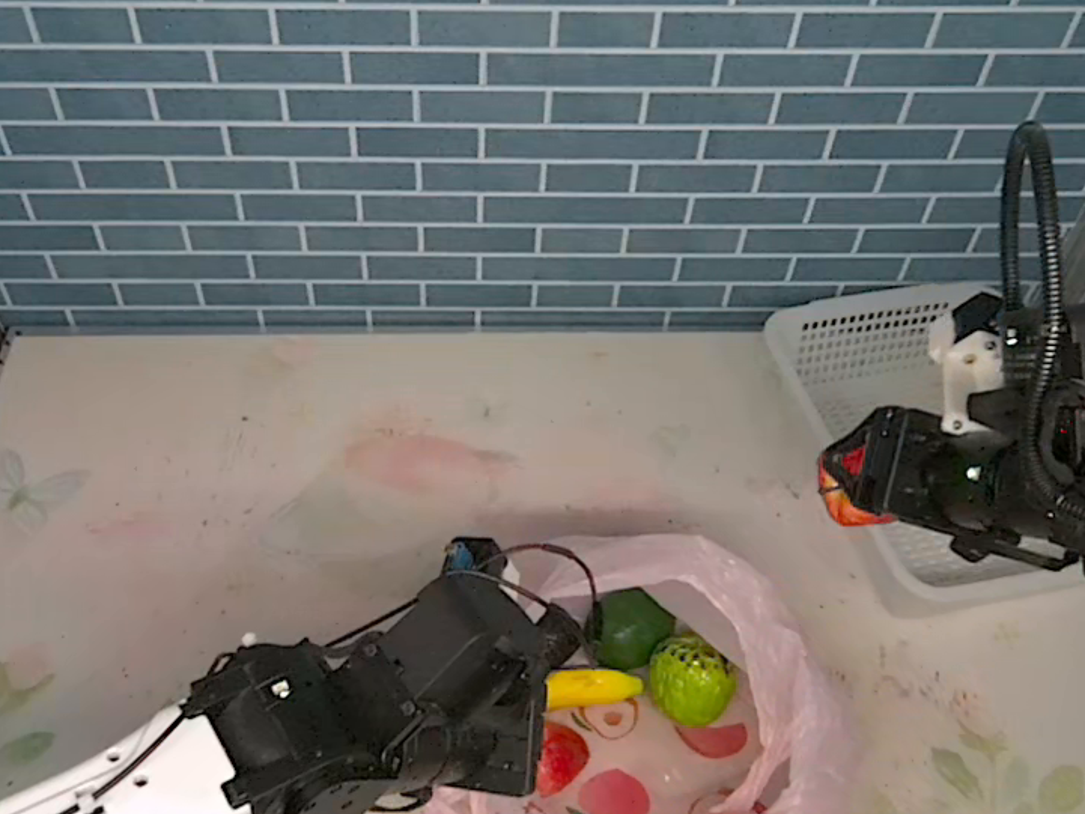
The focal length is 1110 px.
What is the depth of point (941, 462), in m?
0.67
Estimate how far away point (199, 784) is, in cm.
47.8
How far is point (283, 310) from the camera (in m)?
1.27
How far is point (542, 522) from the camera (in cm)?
109.3
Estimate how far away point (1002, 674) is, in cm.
98.9
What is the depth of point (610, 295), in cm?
125.0
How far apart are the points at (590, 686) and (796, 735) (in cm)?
22.8
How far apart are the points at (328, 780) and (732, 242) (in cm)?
85.8
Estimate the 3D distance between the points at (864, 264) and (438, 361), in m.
0.48
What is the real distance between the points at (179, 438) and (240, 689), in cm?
68.0
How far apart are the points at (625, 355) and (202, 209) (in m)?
0.48
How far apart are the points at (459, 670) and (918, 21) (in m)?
0.78
